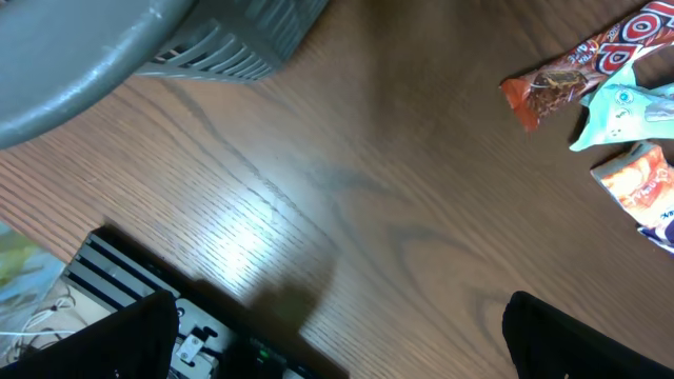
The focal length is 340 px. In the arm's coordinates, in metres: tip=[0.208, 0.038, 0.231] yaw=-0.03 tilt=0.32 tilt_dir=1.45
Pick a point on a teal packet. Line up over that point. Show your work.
Teal packet: pixel (630, 108)
Spot straight below the gripper: (331, 191)
Error right in the picture: about 0.251 m
Error up in the picture: about 0.079 m
Picture right, in the arm's axes = (cos(yaw), sin(yaw)) = (cos(-0.03), sin(-0.03)) = (1.000, -0.030)
Picture up, in the arm's axes = (-sin(yaw), cos(yaw)) = (0.030, 1.000)
Move = error right * picture right + error up * picture up = 0.251 * (1.000, -0.030) + 0.079 * (0.030, 1.000) = (0.253, 0.071) m
Target = tip + move = (0.208, 0.038) + (0.253, 0.071) = (0.461, 0.109) m
Distance to move = sqrt(0.253^2 + 0.071^2) = 0.263 m
Lined up already (within 0.02 m)? 0.263 >= 0.02, so no
